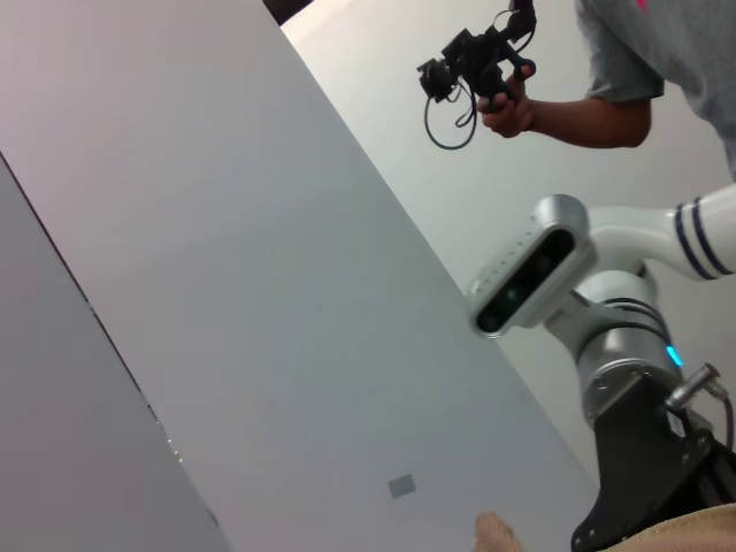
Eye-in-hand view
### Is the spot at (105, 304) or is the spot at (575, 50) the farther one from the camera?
spot at (575, 50)

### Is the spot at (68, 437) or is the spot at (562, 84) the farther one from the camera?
spot at (562, 84)

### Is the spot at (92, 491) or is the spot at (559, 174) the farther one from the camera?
spot at (559, 174)

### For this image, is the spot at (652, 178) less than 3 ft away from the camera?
no

